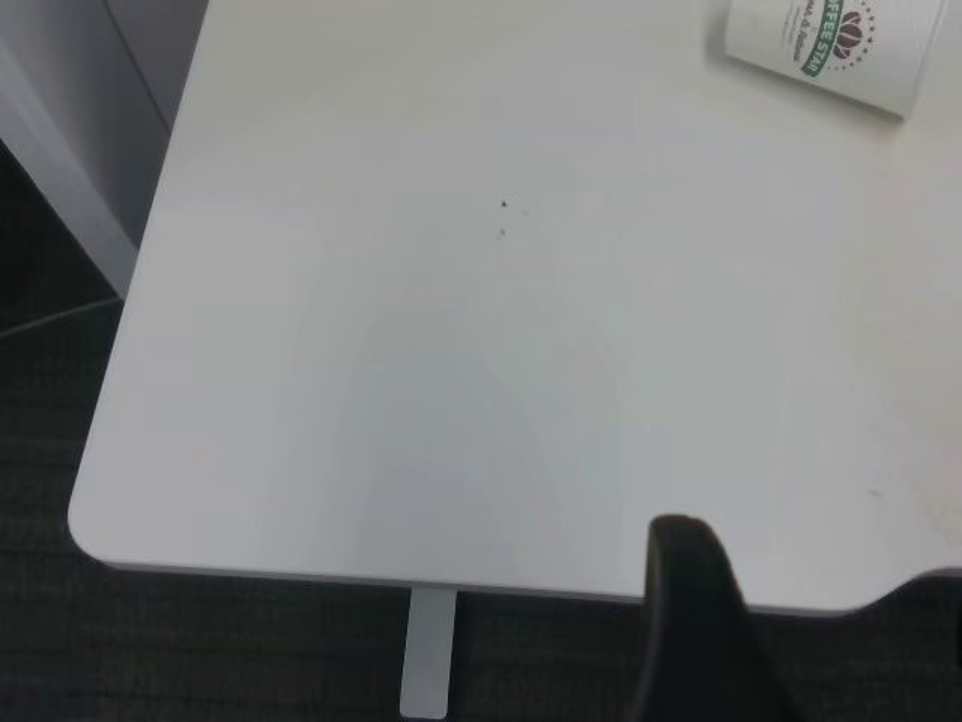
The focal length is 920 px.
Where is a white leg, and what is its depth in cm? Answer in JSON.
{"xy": [432, 605], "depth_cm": 118.3}
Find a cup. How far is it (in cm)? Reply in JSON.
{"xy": [857, 48], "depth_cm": 53.9}
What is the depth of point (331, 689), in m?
1.165
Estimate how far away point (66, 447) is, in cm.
132.5
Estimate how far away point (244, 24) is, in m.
0.632
